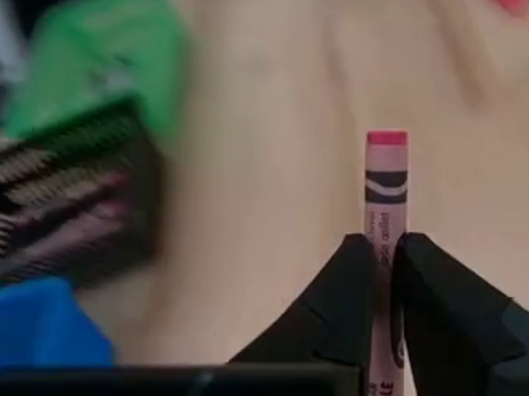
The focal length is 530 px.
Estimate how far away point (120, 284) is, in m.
0.319
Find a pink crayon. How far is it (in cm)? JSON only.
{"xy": [387, 142], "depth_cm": 10.1}
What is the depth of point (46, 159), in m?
0.369
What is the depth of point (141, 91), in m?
0.354
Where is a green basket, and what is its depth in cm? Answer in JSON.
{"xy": [109, 41], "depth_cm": 47.3}
